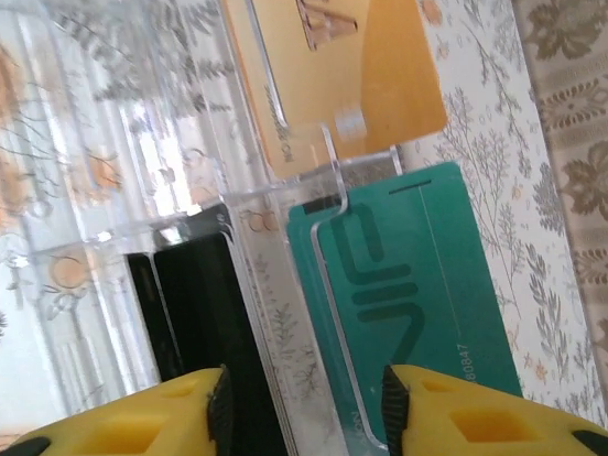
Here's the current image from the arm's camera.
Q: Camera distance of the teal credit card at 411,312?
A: 12.1 cm
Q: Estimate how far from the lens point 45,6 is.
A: 17.2 cm
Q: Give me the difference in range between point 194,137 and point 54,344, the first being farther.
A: 3.8 cm
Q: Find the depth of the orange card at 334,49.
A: 12.2 cm
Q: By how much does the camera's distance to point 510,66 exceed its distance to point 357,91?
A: 22.0 cm
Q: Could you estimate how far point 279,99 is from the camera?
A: 12.9 cm
